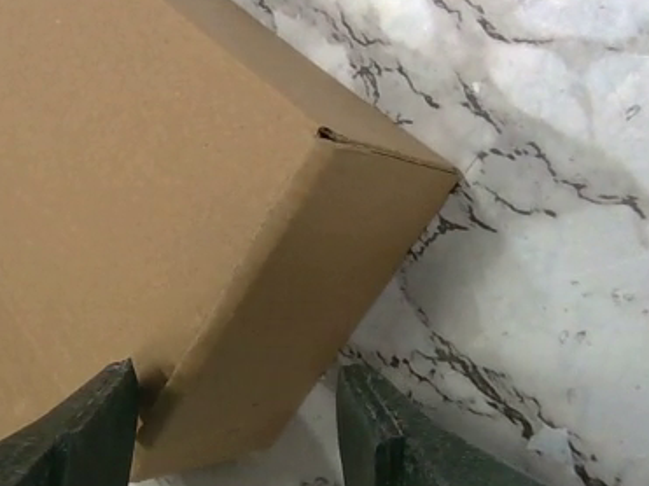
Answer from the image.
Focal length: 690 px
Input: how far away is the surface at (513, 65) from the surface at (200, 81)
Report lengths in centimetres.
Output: 6.9 cm
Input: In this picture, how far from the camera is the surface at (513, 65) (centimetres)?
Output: 15.7 cm
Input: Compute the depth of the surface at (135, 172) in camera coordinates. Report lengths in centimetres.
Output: 14.4 cm
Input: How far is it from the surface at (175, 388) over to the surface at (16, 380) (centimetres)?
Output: 6.3 cm
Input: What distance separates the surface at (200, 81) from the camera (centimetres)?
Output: 13.4 cm
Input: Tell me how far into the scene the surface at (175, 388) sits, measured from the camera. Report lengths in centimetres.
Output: 13.7 cm
